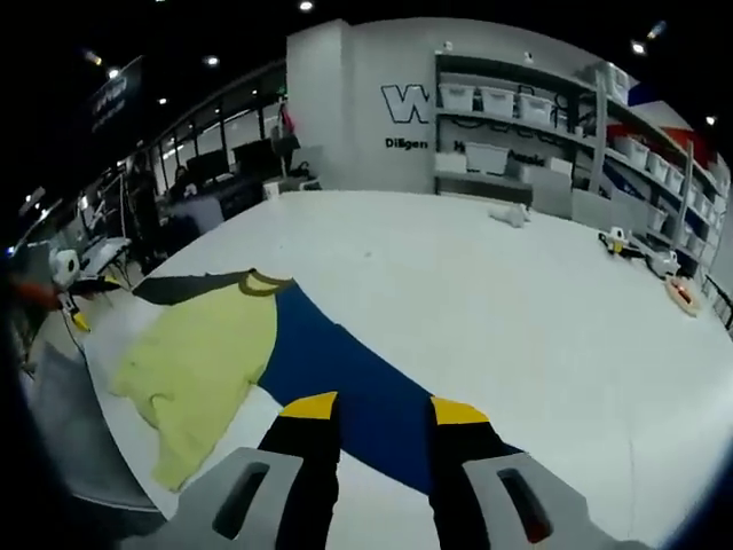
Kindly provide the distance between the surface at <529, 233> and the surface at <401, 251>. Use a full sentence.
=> distance from the surface at <529, 233> to the surface at <401, 251> is roughly 452mm
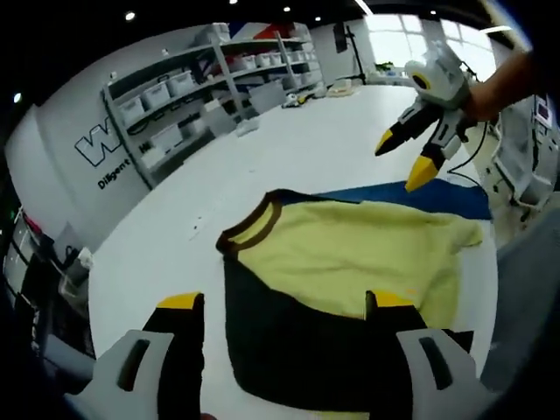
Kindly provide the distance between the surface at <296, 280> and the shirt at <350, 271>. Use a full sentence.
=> distance from the surface at <296, 280> to the shirt at <350, 271> is roughly 73mm
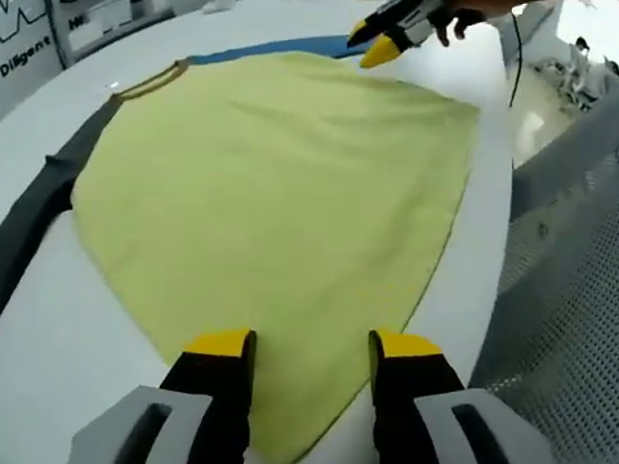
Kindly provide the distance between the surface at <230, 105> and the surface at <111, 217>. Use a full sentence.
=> distance from the surface at <230, 105> to the surface at <111, 217> is roughly 162mm
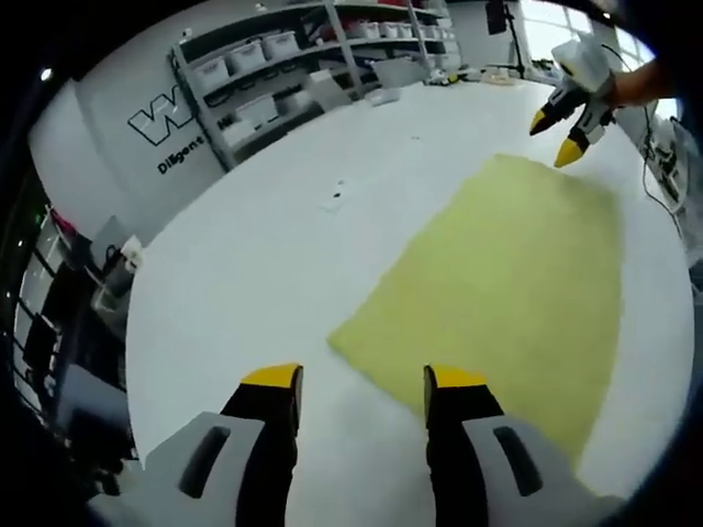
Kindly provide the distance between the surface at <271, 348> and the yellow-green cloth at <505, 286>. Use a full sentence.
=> distance from the surface at <271, 348> to the yellow-green cloth at <505, 286> is roughly 213mm
